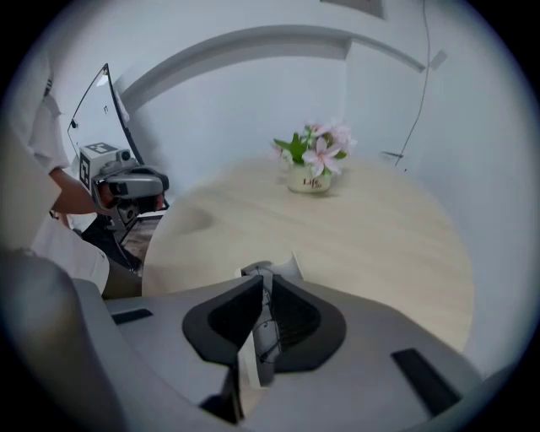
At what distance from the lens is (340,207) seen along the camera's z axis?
284mm

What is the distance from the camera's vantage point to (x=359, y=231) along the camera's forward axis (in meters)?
0.229

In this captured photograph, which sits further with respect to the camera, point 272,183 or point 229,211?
point 272,183

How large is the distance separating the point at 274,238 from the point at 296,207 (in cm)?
10.3

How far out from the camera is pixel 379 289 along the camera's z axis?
135mm

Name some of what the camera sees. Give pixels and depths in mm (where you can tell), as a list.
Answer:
- flower pot [308, 179]: 298 mm
- white glasses case [288, 265]

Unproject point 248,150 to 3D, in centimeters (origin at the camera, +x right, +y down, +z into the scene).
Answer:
(-18.7, -50.3, 94.5)

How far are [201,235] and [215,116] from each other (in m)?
0.939

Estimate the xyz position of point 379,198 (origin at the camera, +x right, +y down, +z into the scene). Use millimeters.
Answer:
(306, -43, 299)

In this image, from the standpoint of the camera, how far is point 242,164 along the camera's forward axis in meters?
0.607

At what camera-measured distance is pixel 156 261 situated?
21.8cm

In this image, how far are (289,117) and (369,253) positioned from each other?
0.967 m

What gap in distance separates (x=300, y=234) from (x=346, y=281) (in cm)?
11.4

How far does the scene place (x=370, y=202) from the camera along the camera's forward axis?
0.291 metres

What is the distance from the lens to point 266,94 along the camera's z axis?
0.677 metres

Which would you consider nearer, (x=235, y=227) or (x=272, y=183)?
(x=235, y=227)

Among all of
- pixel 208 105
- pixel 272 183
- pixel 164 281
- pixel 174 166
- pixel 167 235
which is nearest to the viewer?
pixel 164 281

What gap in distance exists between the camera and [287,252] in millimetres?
212
